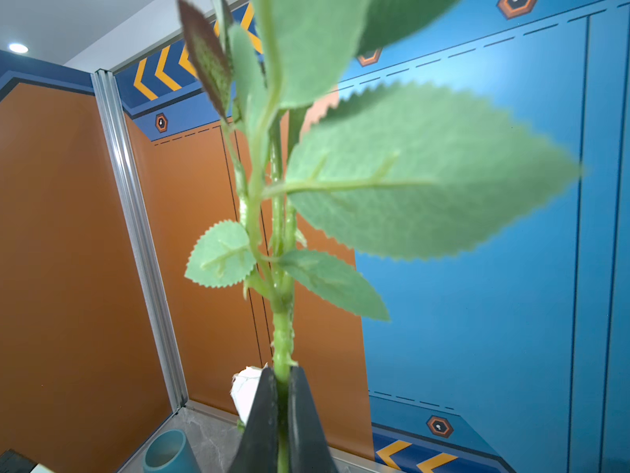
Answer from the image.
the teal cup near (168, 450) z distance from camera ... 452mm
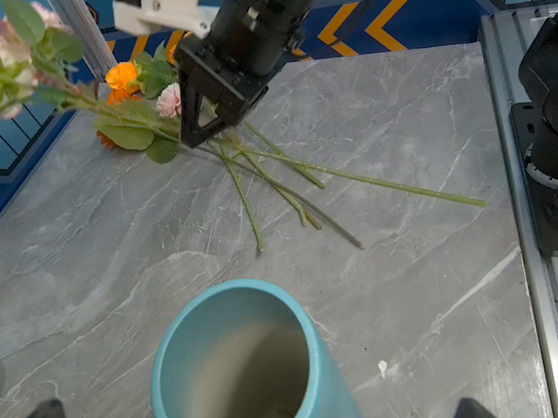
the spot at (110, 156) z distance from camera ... 636mm
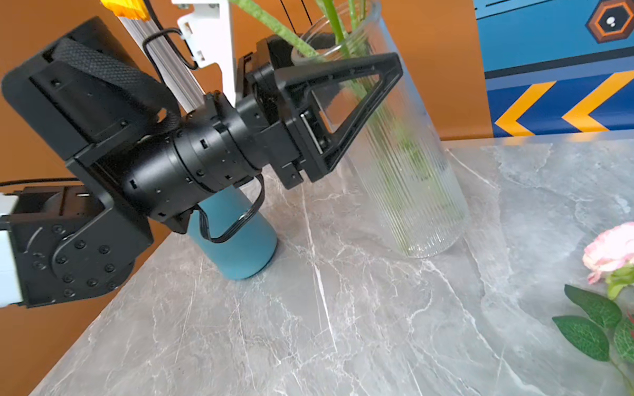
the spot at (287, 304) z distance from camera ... 449mm
